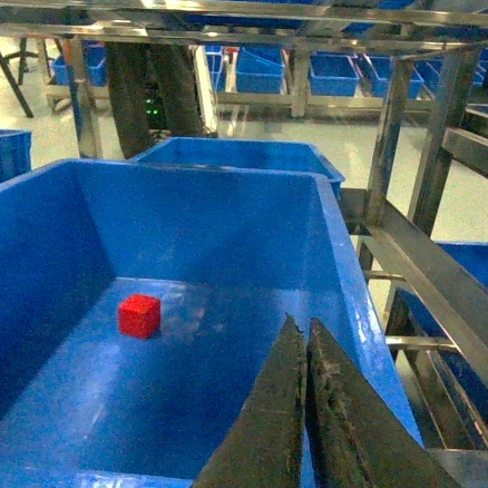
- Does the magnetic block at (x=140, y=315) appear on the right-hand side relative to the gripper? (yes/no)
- No.
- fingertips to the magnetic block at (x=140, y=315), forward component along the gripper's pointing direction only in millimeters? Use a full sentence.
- The magnetic block at (x=140, y=315) lies ahead of the gripper tips, along the gripper axis, by 307 mm.
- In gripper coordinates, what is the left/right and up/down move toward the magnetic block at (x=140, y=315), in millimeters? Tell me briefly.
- Go 149 mm to the left and 265 mm down.
